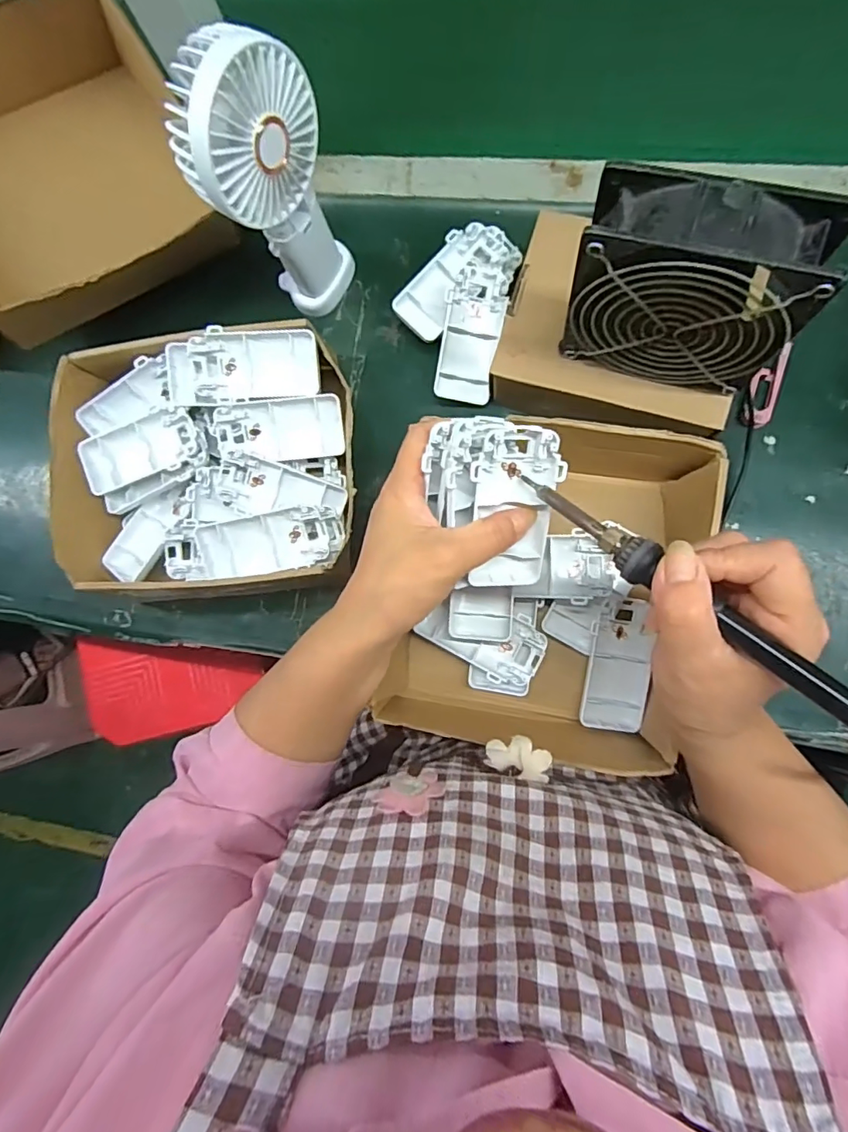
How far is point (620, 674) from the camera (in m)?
0.368
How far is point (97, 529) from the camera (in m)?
0.376
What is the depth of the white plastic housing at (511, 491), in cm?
29.6
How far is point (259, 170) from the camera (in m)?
0.331
